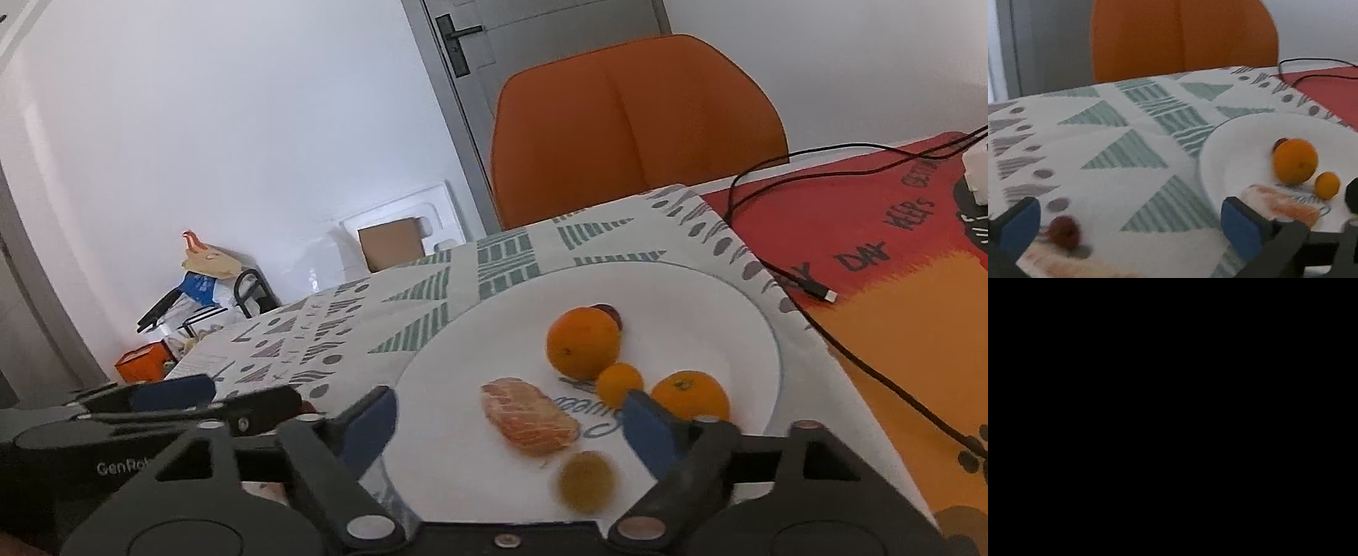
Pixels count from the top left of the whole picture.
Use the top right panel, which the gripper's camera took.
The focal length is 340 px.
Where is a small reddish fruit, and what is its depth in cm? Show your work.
Position in the image: (1065, 231)
Edges: (1049, 223), (1080, 241)
Apparent size = √((1080 - 1049)² + (241 - 223)²) = 36 px
True size ≈ 2.5 cm
Depth = focal length × true size / apparent size = 340 × 2.5 / 36 = 23.6 cm
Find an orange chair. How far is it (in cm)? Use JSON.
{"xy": [1181, 22], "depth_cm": 76.3}
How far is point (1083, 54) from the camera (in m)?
1.672
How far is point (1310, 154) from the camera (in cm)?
26.8
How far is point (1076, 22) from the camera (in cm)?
159.0
